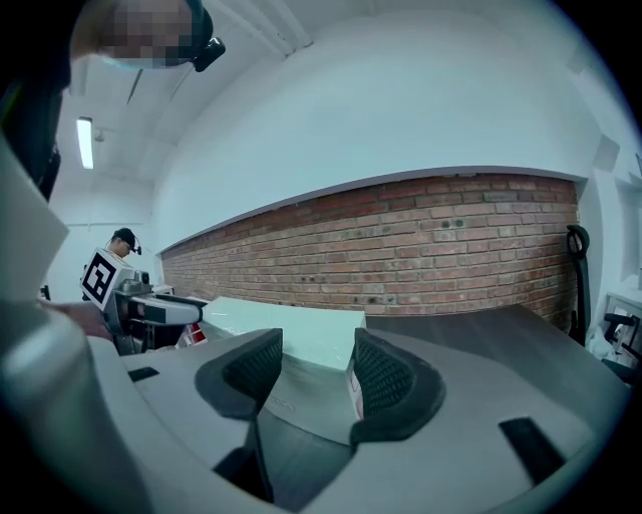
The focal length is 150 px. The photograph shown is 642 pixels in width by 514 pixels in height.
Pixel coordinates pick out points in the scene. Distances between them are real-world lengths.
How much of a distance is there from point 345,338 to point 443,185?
2.726 ft

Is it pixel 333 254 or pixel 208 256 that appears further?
pixel 208 256

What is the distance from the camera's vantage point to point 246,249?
111.6cm

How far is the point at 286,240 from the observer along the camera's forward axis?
949mm

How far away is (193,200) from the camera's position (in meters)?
1.263

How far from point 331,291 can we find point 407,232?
20.05 inches

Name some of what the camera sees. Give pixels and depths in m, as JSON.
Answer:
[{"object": "box", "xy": [300, 335], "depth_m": 0.106}]

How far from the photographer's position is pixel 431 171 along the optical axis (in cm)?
50.4

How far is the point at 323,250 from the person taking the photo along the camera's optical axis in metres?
0.847

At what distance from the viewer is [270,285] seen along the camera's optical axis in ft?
3.396

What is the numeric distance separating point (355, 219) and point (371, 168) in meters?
0.263

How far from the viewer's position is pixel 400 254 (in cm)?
68.1

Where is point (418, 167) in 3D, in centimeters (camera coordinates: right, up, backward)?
(40.3, 34.7, -49.9)

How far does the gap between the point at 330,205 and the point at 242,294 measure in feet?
3.322

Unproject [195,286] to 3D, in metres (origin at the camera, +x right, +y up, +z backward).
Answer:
(-1.601, -0.434, -1.620)

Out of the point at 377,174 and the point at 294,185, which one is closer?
the point at 377,174

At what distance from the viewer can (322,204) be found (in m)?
0.828

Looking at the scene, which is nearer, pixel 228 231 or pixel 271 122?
pixel 271 122
